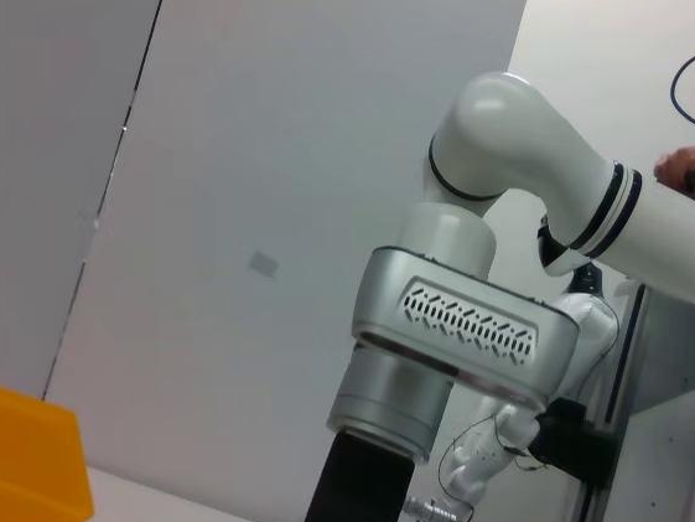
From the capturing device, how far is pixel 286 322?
0.837 metres

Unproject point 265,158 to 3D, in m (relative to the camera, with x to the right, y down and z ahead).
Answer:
(-0.093, -0.117, 0.855)

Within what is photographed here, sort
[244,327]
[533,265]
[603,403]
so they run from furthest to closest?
[533,265] > [603,403] > [244,327]

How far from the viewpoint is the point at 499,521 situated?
8.013 ft

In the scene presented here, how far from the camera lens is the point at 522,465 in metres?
2.444

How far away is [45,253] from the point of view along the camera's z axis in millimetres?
788

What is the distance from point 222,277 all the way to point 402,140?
25.3cm

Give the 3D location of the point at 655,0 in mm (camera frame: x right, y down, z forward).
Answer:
(1041, -881, 2580)

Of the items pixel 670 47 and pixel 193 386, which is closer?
pixel 193 386

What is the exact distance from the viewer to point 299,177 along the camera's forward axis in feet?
2.785

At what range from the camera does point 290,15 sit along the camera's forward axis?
862 mm

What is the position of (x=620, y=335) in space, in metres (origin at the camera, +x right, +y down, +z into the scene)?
(0.740, 0.202, 2.068)

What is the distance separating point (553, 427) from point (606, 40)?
1355 mm

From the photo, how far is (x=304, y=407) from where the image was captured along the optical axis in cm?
82.7

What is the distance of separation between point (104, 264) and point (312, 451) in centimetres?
31.8

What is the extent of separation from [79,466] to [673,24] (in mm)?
2590

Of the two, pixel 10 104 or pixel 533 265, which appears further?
pixel 533 265

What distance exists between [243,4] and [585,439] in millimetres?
1564

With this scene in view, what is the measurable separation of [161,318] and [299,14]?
1.242 feet

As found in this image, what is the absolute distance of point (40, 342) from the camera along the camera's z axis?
83.0 centimetres

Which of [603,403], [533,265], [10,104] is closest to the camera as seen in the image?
[10,104]

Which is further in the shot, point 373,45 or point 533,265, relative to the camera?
point 533,265

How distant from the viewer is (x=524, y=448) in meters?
1.953
